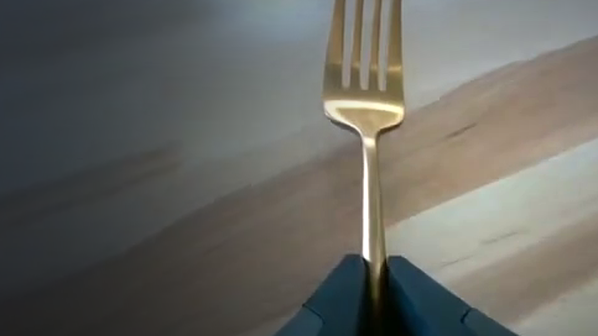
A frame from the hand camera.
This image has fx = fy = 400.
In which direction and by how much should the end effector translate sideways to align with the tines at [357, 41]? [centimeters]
Left 0.6 cm.
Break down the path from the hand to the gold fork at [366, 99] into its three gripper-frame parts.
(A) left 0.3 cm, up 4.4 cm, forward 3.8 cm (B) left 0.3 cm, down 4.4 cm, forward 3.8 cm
A
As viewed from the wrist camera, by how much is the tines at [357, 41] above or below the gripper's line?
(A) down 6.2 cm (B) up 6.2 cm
B
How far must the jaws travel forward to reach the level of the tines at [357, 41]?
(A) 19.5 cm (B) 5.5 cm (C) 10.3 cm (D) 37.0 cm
B
